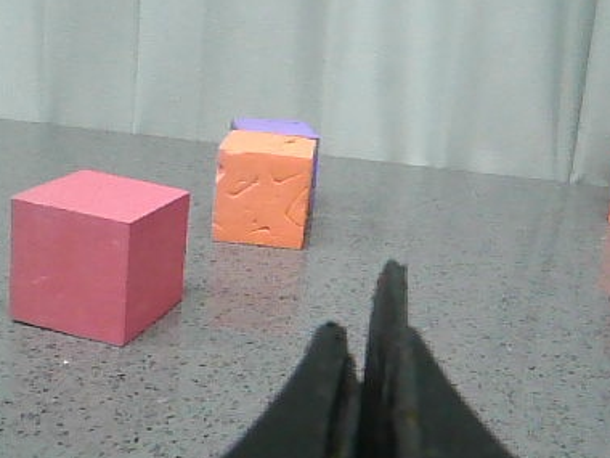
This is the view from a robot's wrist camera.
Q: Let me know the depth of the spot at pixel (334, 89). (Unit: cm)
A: Approximately 77.7 centimetres.
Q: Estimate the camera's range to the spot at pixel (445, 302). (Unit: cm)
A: 45.4 centimetres from the camera.
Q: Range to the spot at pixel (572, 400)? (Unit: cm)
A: About 35.7 centimetres from the camera.
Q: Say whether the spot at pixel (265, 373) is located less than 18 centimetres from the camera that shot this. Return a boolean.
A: false
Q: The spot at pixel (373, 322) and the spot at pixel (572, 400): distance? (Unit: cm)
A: Estimated: 25.6 centimetres.
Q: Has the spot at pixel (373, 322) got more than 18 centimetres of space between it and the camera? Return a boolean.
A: false
